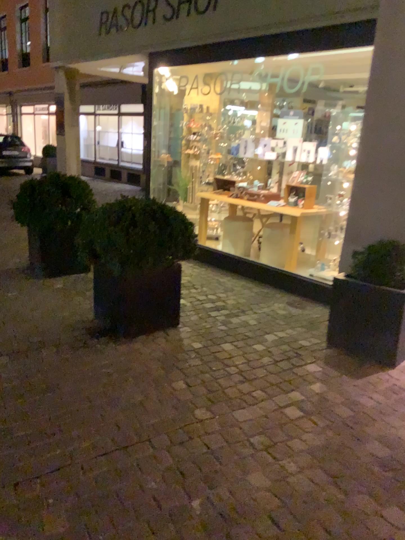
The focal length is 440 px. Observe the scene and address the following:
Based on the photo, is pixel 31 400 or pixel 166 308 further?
pixel 166 308

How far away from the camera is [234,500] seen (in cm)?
180

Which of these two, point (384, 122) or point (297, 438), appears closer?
point (297, 438)

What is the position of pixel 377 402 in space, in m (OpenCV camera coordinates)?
(1.00, 0.79, 2.52)

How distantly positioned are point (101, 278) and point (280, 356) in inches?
53.4

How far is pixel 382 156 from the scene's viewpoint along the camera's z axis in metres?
3.47

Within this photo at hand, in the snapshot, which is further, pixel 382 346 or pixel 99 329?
pixel 99 329

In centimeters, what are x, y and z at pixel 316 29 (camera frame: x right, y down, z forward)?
(98, -199, 378)

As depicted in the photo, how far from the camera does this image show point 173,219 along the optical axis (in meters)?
3.16

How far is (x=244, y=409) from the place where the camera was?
243cm

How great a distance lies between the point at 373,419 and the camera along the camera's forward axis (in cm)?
236

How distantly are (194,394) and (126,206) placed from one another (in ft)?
4.47

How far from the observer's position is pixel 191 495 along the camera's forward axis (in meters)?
1.80

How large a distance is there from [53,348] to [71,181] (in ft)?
6.61

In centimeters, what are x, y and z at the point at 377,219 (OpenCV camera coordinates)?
(140, -36, 354)

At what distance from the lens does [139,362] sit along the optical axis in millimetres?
2900

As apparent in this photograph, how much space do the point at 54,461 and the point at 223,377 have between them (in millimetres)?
1130

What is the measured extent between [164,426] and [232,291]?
2277 millimetres

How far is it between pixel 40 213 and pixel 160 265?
1826mm

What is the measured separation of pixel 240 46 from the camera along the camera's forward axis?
4.36 metres

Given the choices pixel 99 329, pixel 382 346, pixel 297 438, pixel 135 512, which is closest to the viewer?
pixel 135 512

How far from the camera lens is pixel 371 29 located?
11.3 ft

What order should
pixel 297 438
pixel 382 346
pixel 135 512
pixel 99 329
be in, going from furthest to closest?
pixel 99 329 > pixel 382 346 > pixel 297 438 > pixel 135 512
